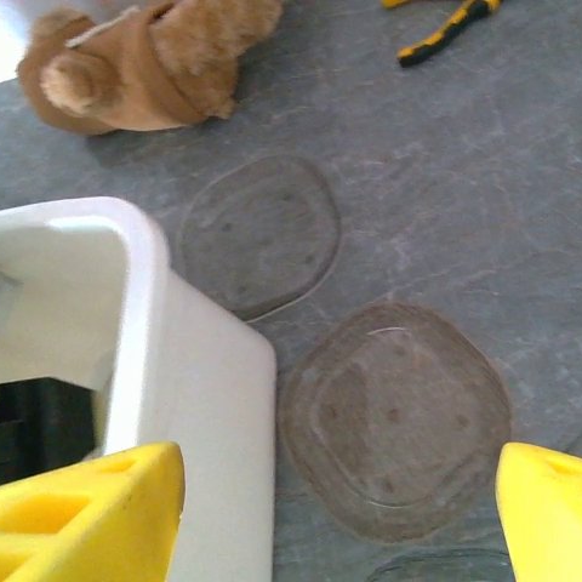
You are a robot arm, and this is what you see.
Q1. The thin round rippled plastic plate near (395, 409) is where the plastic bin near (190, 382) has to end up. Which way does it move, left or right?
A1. right

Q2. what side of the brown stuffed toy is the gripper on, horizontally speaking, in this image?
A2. right

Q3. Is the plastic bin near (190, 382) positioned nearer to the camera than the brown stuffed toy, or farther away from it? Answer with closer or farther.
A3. closer

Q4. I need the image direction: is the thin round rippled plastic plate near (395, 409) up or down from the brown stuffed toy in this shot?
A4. down

